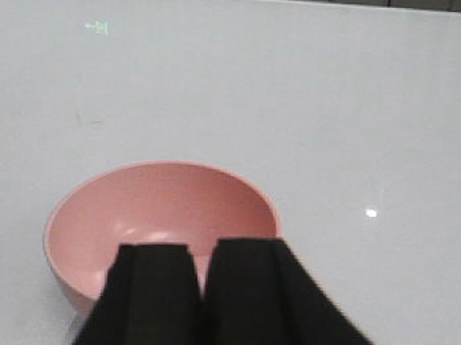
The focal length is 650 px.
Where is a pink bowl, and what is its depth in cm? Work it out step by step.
Location: (159, 201)
Opposite edges: (47, 253), (267, 201)
Span in the image = sqrt((267 - 47)^2 + (253 - 201)^2) = 226 px
Actual span ≈ 13.5 cm
Depth = focal length * actual span / span in the image = 650 * 13.5 / 226 = 38.8 cm
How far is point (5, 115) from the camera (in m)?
0.613
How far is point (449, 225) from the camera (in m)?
0.469
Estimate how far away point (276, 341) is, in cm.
9.1
